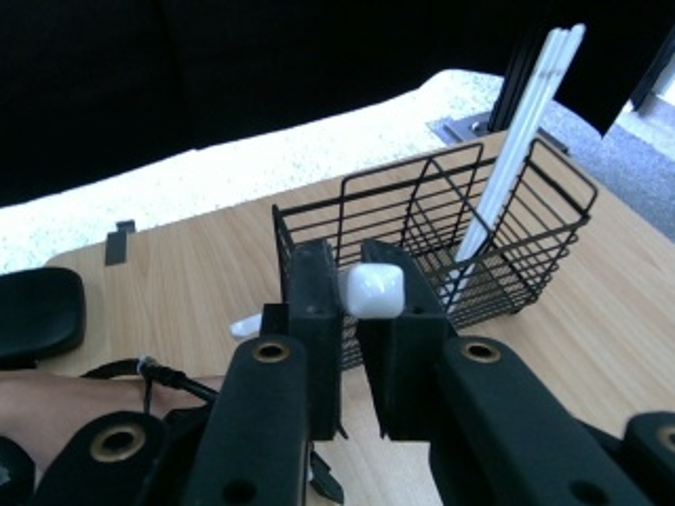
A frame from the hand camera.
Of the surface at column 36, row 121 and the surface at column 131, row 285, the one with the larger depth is the surface at column 36, row 121.
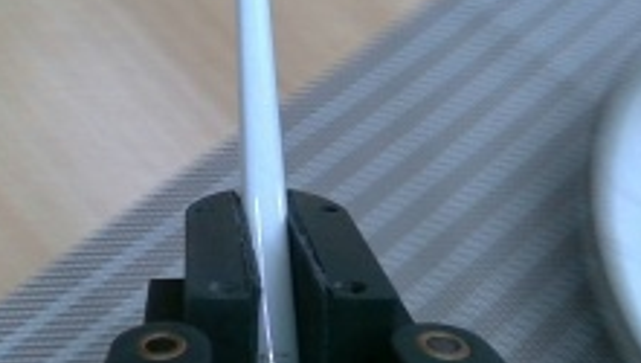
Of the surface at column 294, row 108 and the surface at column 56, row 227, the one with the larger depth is the surface at column 294, row 108.
